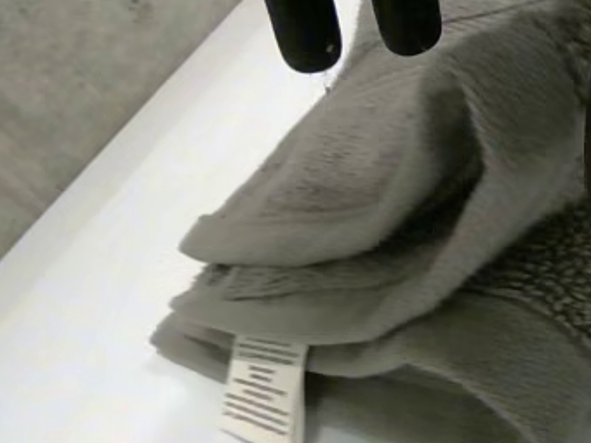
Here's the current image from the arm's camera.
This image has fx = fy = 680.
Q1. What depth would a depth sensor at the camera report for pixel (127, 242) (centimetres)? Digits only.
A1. 42.9

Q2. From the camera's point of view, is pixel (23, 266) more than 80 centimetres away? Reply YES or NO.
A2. NO.

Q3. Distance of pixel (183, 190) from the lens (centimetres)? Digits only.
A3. 42.9

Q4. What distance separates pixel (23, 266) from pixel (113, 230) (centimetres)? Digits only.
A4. 13.2

